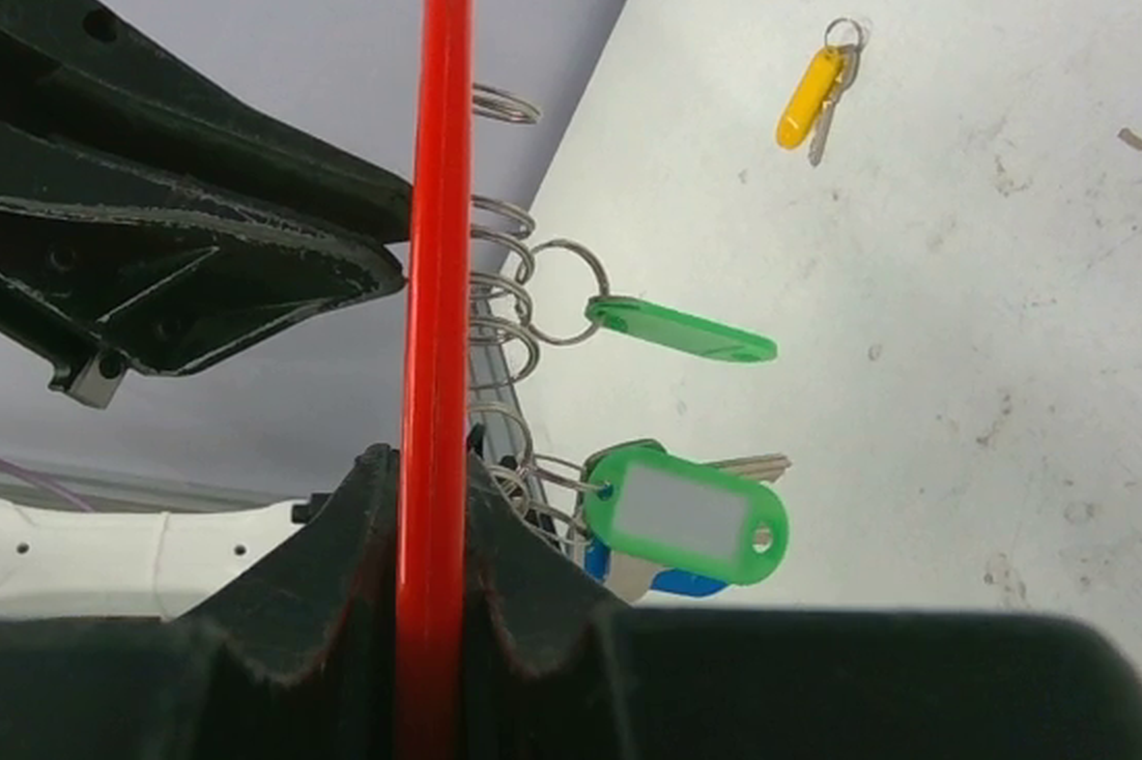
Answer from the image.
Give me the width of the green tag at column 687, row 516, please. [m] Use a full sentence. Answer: For the green tag at column 687, row 516, the width is 0.021 m.
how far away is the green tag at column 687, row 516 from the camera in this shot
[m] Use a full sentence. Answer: The camera sees the green tag at column 687, row 516 at a depth of 0.181 m.
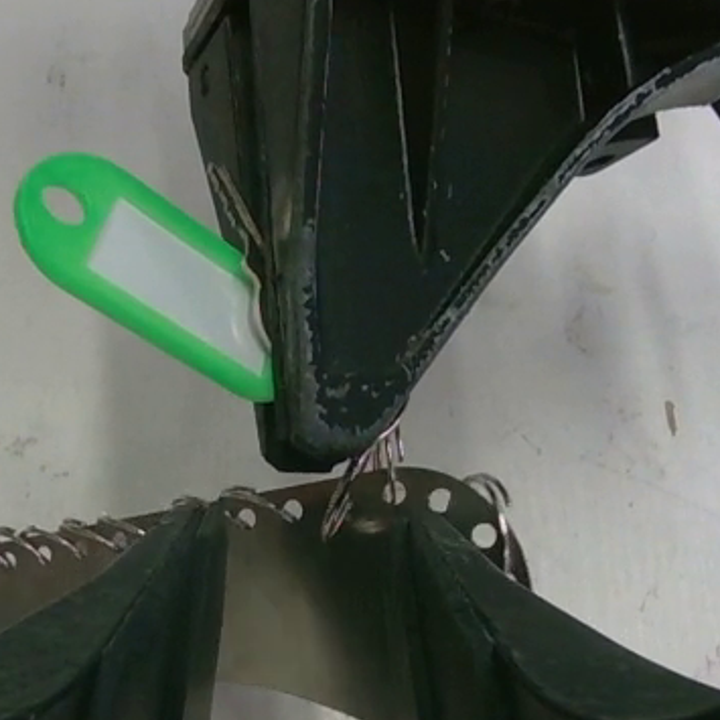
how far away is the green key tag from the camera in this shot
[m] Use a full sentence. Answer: The camera sees the green key tag at a depth of 0.118 m.
